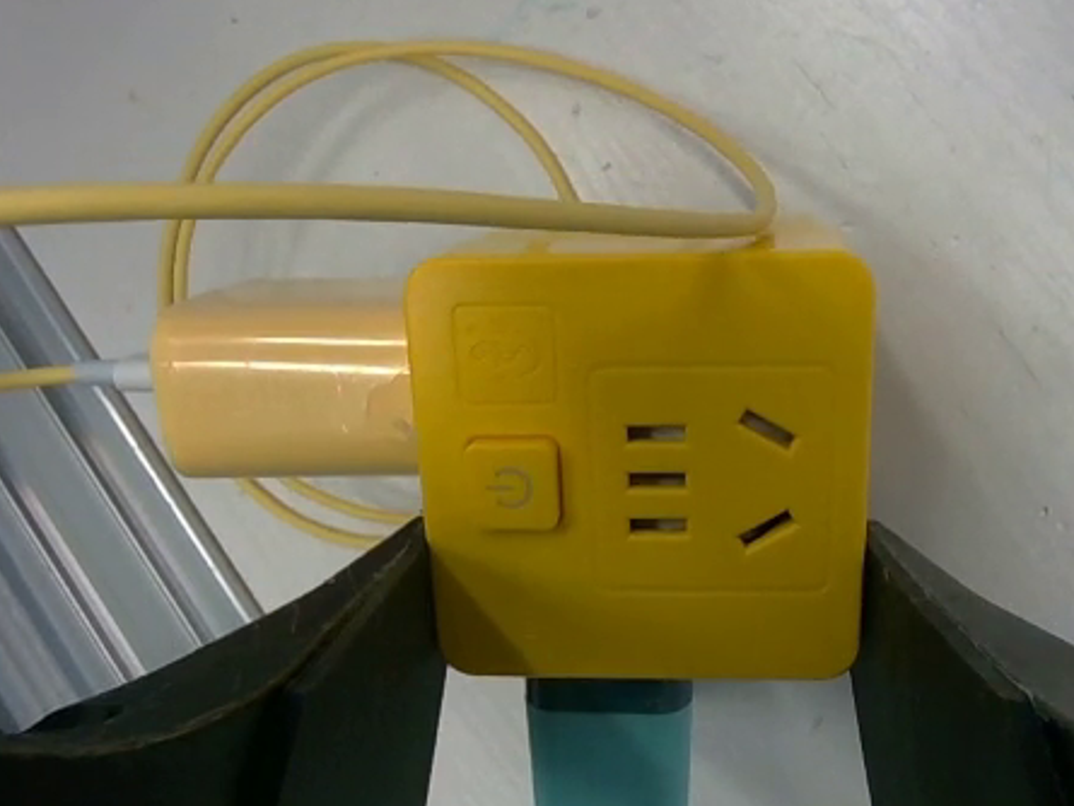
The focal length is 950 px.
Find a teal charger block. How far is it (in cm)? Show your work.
Position in the image: (609, 739)
Opposite edges: (534, 774), (689, 774)
Apparent size = 689 - 534 = 155 px
Real size: about 2.4 cm
Distance = focal length * real size / apparent size = 950 * 2.4 / 155 = 14.7 cm
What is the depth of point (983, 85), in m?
0.177
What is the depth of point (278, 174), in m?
0.230
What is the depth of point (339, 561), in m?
0.235
